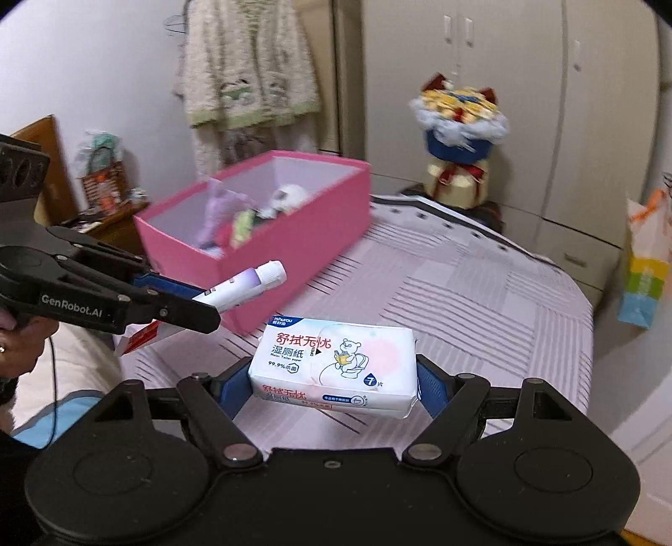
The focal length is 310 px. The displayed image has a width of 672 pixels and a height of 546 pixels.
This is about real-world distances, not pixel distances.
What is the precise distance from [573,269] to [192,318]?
1.233 metres

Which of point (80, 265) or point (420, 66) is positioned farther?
point (420, 66)

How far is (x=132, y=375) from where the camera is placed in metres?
0.303

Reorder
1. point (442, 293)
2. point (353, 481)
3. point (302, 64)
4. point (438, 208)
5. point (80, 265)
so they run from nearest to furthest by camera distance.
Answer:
point (353, 481)
point (80, 265)
point (442, 293)
point (438, 208)
point (302, 64)

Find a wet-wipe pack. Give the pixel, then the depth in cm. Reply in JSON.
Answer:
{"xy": [336, 369], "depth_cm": 12.8}

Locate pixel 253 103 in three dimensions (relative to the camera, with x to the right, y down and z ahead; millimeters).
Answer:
(-297, -711, 1004)

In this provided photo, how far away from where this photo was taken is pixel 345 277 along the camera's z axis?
1.383 feet

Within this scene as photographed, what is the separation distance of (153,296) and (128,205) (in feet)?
4.182

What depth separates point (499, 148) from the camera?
2.831 feet

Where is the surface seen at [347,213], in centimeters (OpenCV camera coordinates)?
(2.2, -10.9, 43.1)

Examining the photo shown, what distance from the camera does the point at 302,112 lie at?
1152 millimetres

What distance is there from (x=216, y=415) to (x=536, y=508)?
0.074 metres

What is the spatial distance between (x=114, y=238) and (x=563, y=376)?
1451mm

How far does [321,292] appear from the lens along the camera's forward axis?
0.401 m

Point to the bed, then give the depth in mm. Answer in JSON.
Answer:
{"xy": [462, 302], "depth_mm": 371}

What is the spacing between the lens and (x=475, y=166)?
30.82 inches

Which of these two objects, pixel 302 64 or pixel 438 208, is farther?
pixel 302 64

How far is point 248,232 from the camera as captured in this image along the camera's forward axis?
0.387 m

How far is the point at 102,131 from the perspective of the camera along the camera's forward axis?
3.451 feet
